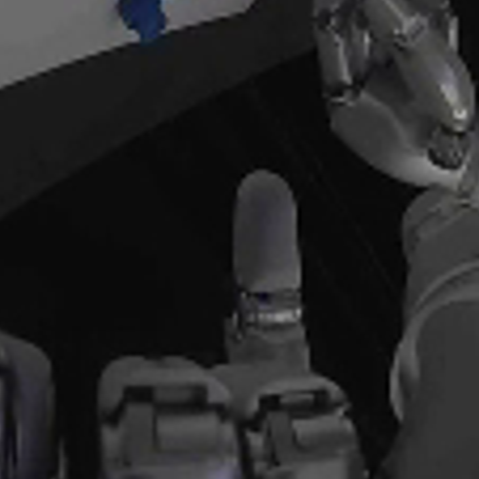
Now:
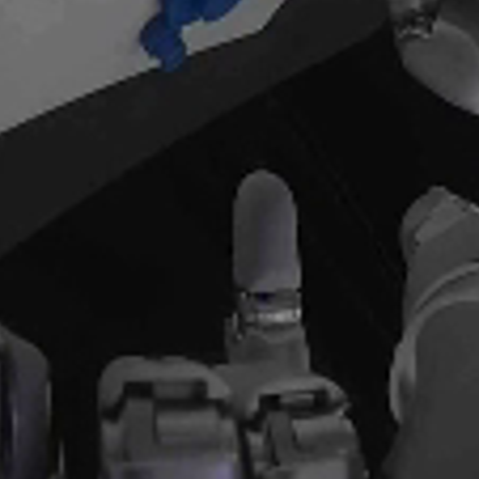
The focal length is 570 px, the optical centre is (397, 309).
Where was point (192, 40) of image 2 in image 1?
[173, 13]
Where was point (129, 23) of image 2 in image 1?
out of view
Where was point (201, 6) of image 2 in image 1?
out of view
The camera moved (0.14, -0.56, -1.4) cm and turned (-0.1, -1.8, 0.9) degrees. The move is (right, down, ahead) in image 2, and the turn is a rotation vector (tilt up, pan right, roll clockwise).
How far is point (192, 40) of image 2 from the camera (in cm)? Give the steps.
In image 1: (173, 13)
Lens distortion: too large to triangulate
Depth by eye ≈ 32.9 cm
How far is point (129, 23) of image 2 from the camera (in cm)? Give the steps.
In image 1: out of view, so can't triangulate
Depth by eye ≈ 25.0 cm
